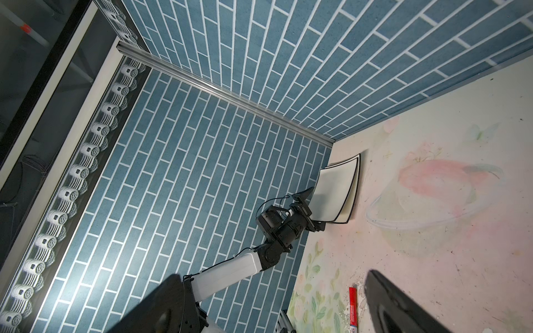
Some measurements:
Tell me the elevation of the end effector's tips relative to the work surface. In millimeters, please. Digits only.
348
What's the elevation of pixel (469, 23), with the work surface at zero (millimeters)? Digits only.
99
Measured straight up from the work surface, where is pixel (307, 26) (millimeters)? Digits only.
336
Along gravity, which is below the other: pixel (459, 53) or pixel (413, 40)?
pixel (459, 53)
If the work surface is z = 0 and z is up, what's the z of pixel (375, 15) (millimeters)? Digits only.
231
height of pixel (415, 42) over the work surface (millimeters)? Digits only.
133
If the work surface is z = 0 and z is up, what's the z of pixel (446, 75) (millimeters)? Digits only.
17
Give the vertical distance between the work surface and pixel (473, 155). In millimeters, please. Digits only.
0
